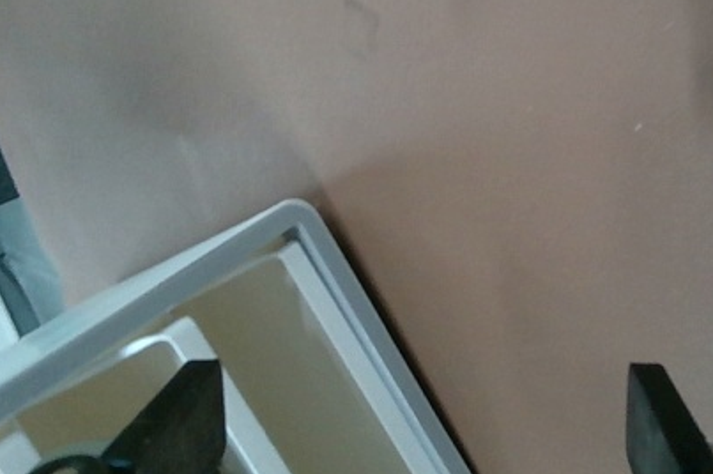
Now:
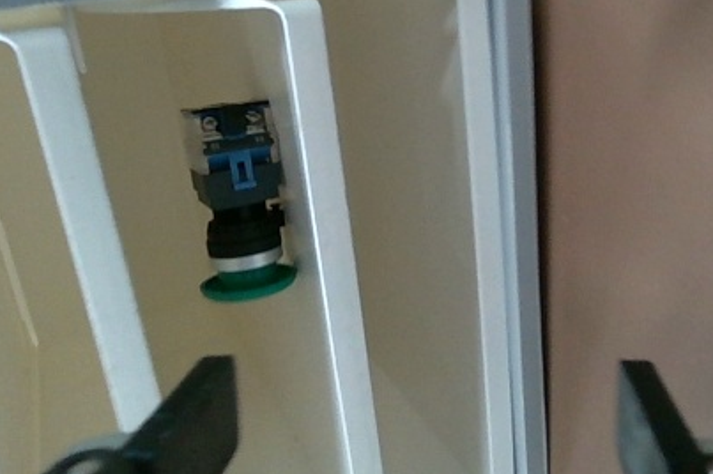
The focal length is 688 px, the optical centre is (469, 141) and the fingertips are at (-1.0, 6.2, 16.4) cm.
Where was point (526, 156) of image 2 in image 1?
[384, 341]
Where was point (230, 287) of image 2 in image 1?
out of view
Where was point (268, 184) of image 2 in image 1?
[207, 469]
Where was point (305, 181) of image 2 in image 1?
[236, 447]
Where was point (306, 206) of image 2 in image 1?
[247, 470]
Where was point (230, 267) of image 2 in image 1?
out of view
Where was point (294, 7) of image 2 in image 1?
[175, 330]
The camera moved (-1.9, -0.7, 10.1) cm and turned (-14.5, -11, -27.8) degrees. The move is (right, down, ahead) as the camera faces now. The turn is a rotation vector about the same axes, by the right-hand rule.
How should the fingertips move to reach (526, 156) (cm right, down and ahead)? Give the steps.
In image 1: (384, 341)
Lens distortion: small
With the camera's turn undone = (384, 341) rotated by (14.5, 11, 27.8) degrees = (474, 138)
Parallax in x = 474 - 526 = -52 px
Pixels from centre = 474 - 469 = 5 px
Depth = (focal length · move right - pixels from centre · move ahead) / parallax = (688 · (-1.9) - 5 · 10.1) / (-52) = (-1307.2 - 50.5) / (-52) = -1357.7 / (-52) = 26.1 cm
Right of the camera = (x - centre x) · depth / focal length = (526 - 469) · 26.1 / 688 = 2.2 cm
Down from the camera = (y - centre y) · depth / focal length = (156 - 141) · 26.1 / 688 = 0.6 cm
Offset = (right, down, depth) - fingertips = (2.2, 0.6, 26.1) - (-1.0, 6.2, 16.4) = (3.2, -5.6, 9.7) cm
Would the fingertips close on that exact spot? no
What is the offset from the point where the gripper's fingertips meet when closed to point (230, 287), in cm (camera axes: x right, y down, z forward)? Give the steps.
In image 1: out of view, so can't triangulate
Estimated depth ≈ 27.9 cm
Right of the camera = (x - centre x) · depth / focal length = (230 - 469) · 27.9 / 688 = -9.7 cm
Down from the camera = (y - centre y) · depth / focal length = (287 - 141) · 27.9 / 688 = 5.9 cm
Offset = (right, down, depth) - fingertips = (-9.7, 5.9, 27.9) - (-1.0, 6.2, 16.4) = (-8.7, -0.3, 11.5) cm
Would the fingertips close on that exact spot? no
